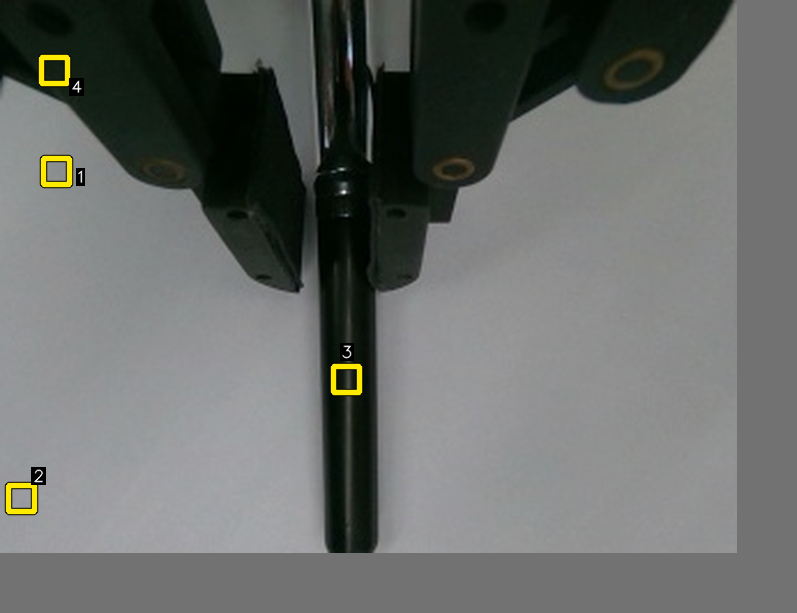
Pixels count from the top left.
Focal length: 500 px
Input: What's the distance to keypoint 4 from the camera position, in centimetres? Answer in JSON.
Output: {"estimate_cm": 5.3}
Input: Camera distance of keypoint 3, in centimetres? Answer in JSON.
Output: {"estimate_cm": 9.0}
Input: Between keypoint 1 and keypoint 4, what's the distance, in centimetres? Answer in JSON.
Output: {"estimate_cm": 7.2}
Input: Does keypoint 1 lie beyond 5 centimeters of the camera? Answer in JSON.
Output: {"estimate": true}
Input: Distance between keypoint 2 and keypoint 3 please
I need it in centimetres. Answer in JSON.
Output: {"estimate_cm": 8.7}
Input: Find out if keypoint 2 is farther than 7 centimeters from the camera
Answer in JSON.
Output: {"estimate": true}
